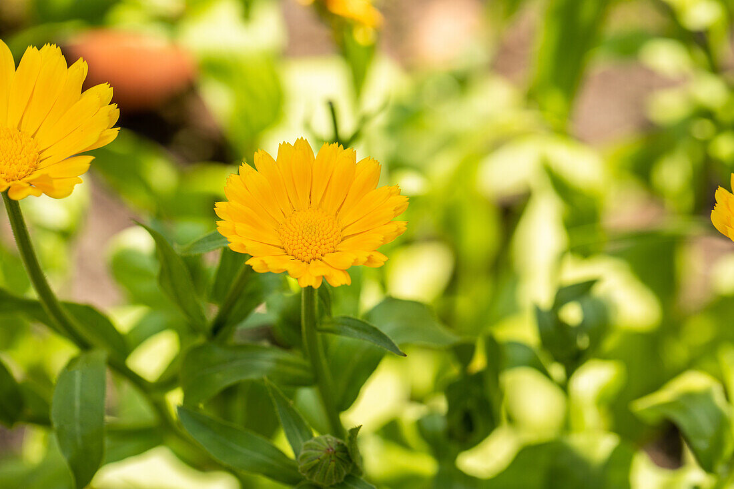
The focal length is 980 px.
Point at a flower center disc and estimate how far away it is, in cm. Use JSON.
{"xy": [309, 234], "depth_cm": 25.2}
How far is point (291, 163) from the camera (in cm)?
25.6
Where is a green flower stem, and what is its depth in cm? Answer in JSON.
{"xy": [318, 359], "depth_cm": 28.7}
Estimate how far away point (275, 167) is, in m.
0.254
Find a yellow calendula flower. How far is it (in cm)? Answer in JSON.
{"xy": [311, 212], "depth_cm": 25.8}
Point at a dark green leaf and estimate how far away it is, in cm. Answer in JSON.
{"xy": [81, 414], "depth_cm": 28.3}
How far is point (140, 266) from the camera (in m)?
0.407
